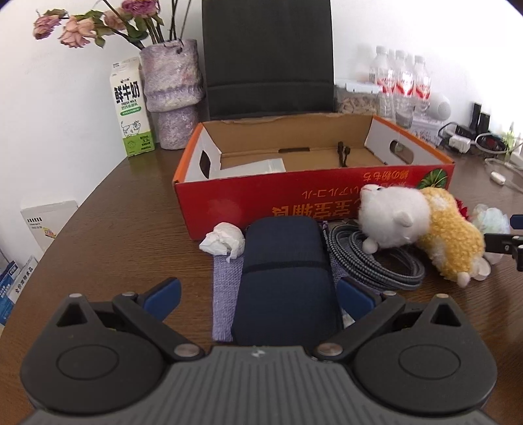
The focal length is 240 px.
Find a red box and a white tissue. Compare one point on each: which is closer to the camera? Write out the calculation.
Red box: pixel (385, 155), depth ≈ 37.8 cm
White tissue: pixel (226, 239), depth ≈ 21.7 cm
Comparison: 21.7 < 37.8
Closer to the camera: white tissue
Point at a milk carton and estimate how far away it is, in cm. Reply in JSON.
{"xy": [126, 81], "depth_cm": 41.5}
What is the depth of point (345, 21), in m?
0.416
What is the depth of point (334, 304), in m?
0.151
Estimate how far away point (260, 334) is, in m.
0.137
